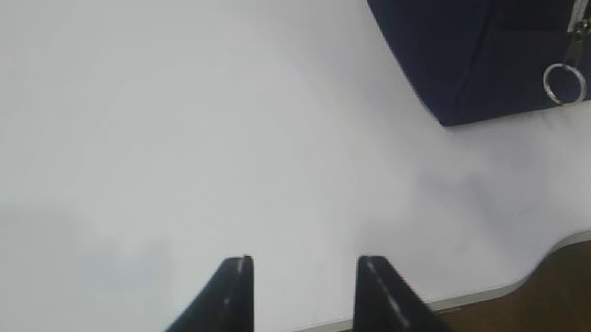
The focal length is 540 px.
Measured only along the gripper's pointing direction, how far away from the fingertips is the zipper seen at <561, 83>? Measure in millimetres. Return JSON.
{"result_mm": 282}
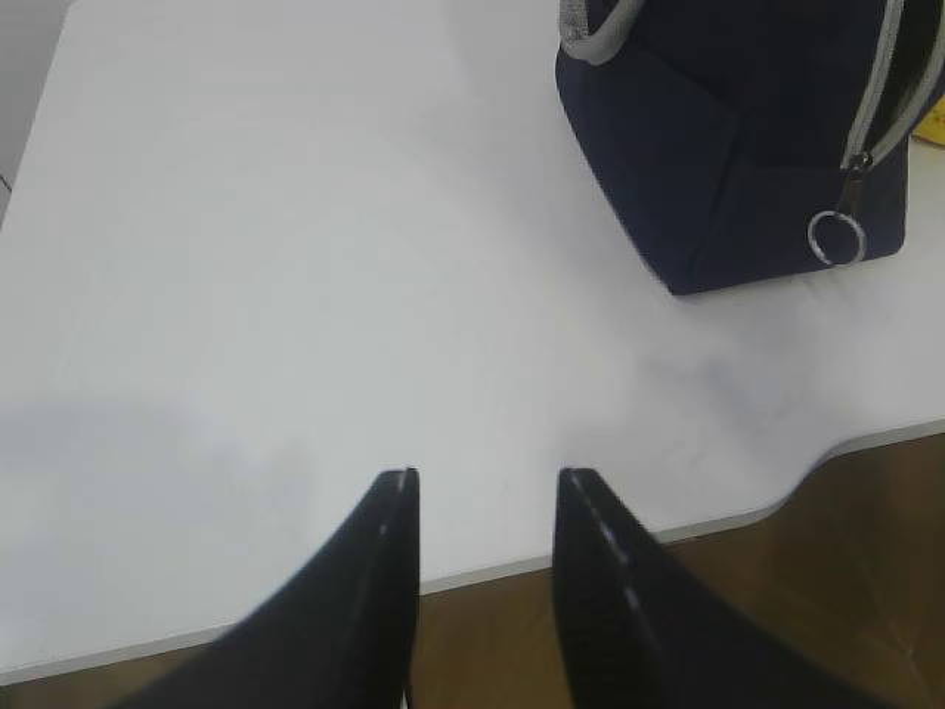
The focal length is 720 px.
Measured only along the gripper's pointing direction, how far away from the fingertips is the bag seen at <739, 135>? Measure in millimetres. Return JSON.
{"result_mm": 236}
